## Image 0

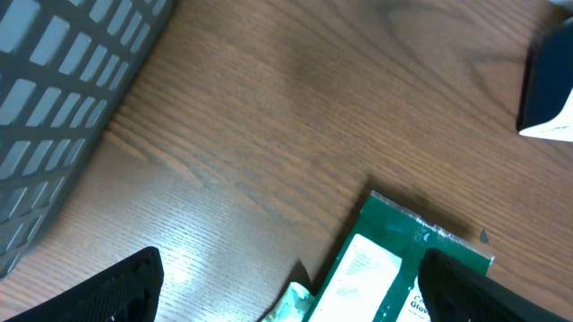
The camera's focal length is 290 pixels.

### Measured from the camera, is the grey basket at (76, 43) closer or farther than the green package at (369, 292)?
Closer

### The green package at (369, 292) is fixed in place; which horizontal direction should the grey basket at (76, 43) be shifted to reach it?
Right

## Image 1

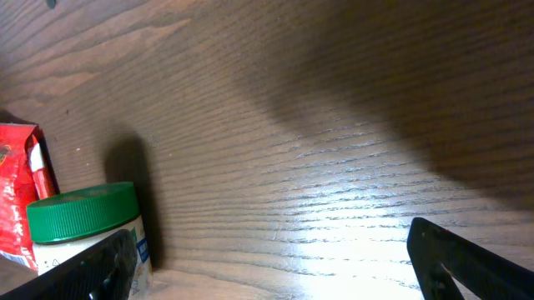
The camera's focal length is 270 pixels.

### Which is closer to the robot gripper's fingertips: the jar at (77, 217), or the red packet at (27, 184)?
The jar

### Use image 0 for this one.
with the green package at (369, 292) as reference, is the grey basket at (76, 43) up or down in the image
Up

